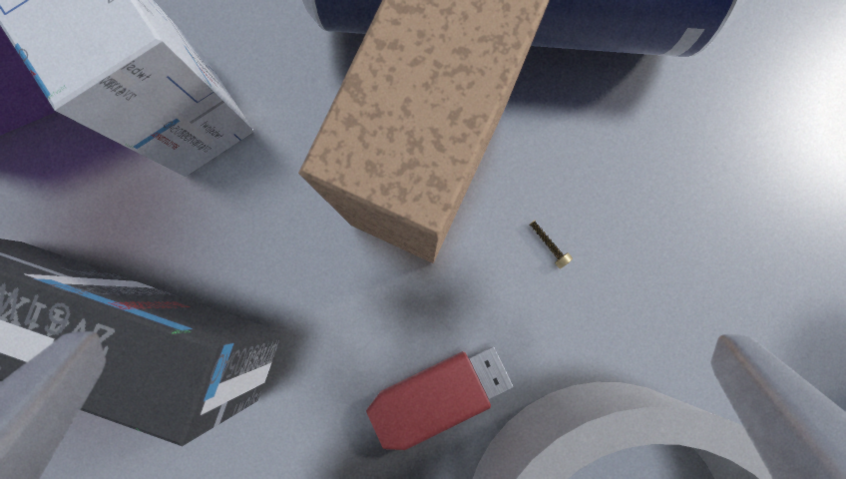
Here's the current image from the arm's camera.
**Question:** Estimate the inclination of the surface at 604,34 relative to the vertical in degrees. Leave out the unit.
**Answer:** 6

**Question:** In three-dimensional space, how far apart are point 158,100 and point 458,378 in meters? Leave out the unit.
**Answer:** 0.118

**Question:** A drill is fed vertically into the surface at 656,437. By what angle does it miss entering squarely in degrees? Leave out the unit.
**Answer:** 0

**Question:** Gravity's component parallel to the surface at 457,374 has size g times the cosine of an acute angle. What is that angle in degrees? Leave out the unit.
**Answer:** 90

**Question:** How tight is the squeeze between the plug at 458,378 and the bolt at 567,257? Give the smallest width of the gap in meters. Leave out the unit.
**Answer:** 0.034

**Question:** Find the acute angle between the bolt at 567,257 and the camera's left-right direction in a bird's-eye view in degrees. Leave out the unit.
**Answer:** 51

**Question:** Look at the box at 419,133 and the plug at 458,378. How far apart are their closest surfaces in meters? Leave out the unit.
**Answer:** 0.030

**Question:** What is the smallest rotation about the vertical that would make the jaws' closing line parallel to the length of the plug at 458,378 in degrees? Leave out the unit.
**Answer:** 26

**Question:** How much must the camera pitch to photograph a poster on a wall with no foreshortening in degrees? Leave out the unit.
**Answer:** 84

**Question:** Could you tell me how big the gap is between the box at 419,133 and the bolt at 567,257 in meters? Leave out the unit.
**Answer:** 0.023

